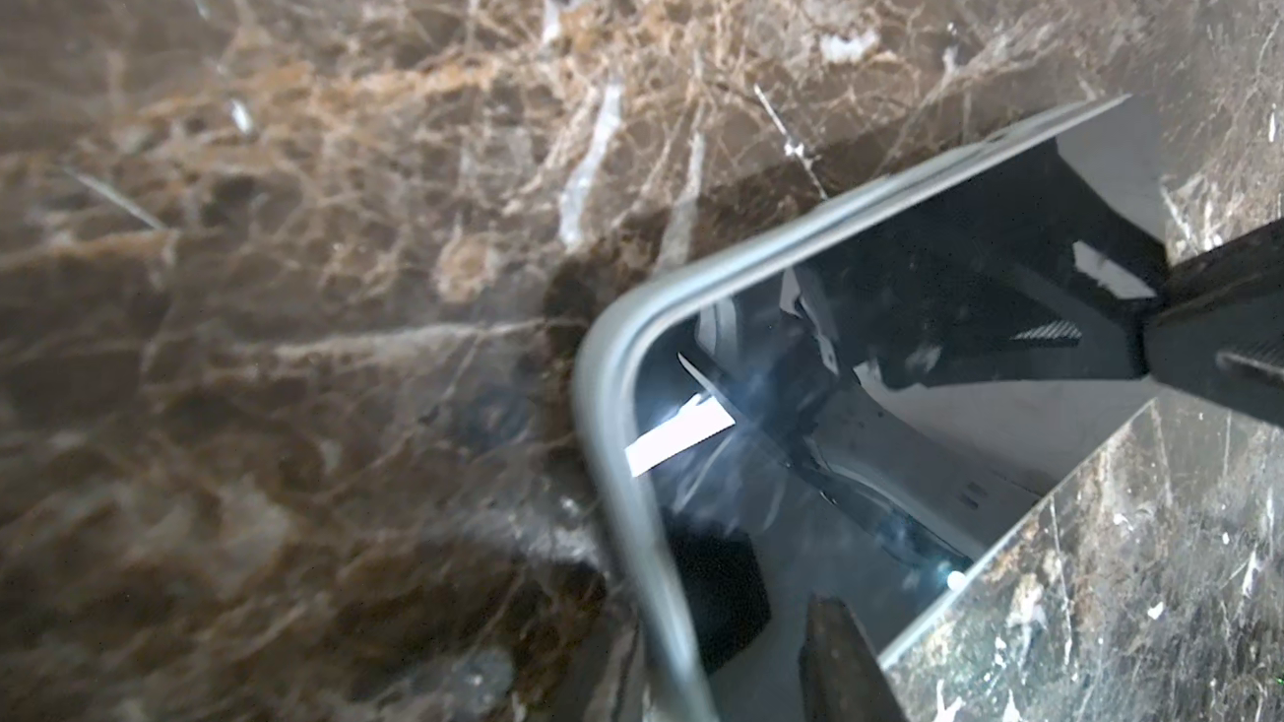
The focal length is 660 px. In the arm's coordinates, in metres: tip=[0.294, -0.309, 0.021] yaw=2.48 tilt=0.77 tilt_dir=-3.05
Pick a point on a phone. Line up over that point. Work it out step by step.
Phone: at (833, 409)
Spot straight below the gripper: (717, 647)
Gap right in the picture: about 0.021 m
Gap up in the picture: about 0.029 m
Picture right, in the arm's axes = (cos(yaw), sin(yaw)) = (cos(2.48), sin(2.48)) = (-0.789, 0.614)
Picture up, in the arm's axes = (-sin(yaw), cos(yaw)) = (-0.614, -0.789)
Move = gap right * picture right + gap up * picture up = 0.021 * (-0.789, 0.614) + 0.029 * (-0.614, -0.789) = (-0.034, -0.010) m
Target = tip + move = (0.294, -0.309) + (-0.034, -0.010) = (0.260, -0.319) m
Distance to move = sqrt((-0.034)^2 + (-0.010)^2) = 0.035 m
Lined up to begin with (within 0.02 m)? 0.035 >= 0.02, so no
